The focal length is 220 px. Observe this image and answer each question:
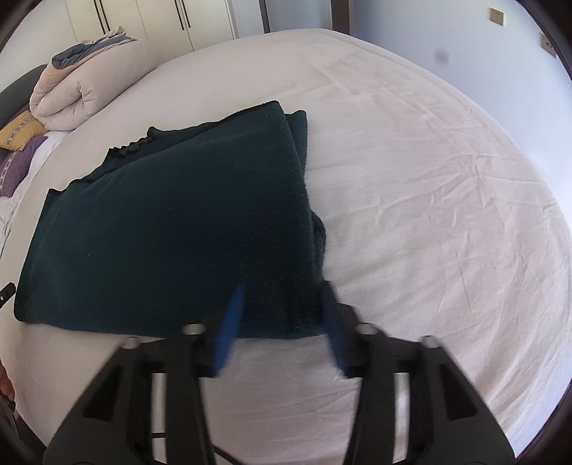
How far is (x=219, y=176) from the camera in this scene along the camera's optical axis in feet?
0.593

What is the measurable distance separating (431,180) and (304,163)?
0.132 meters

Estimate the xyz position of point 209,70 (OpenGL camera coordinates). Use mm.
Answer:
(-199, 455, -475)

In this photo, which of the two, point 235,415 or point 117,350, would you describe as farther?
point 235,415

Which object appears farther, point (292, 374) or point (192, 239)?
point (192, 239)

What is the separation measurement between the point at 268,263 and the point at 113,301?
0.456 feet

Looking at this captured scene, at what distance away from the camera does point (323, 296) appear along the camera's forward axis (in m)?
0.110

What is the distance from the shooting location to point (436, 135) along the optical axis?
21.7 cm

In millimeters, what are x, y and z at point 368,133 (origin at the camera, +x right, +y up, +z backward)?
(105, 117, -229)

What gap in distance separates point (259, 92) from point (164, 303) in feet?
1.120

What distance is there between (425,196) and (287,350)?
0.575 ft

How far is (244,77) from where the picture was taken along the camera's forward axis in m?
0.378

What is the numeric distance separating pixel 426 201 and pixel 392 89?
265mm

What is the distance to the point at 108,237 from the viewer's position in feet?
0.562

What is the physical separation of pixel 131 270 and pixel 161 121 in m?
0.307

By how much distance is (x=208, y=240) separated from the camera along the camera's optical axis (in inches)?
6.00

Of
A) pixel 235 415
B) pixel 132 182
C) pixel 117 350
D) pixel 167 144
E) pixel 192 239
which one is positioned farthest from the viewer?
pixel 167 144

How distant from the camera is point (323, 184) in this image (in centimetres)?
19.3

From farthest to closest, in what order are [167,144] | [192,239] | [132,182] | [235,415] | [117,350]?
1. [167,144]
2. [132,182]
3. [192,239]
4. [235,415]
5. [117,350]

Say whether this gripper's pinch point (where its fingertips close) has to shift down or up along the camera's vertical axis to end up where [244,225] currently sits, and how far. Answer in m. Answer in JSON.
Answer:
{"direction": "up", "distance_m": 0.041}

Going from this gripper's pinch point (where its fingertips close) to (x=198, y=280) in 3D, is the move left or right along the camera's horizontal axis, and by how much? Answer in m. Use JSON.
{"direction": "left", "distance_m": 0.057}

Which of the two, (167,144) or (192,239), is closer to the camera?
(192,239)

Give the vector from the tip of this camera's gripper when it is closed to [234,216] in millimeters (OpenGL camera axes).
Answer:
(-34, 48, -27)

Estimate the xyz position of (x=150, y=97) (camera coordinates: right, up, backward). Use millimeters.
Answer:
(-358, 370, -446)

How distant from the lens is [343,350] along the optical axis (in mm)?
68

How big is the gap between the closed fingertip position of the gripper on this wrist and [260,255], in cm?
2.7

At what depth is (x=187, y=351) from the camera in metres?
0.064
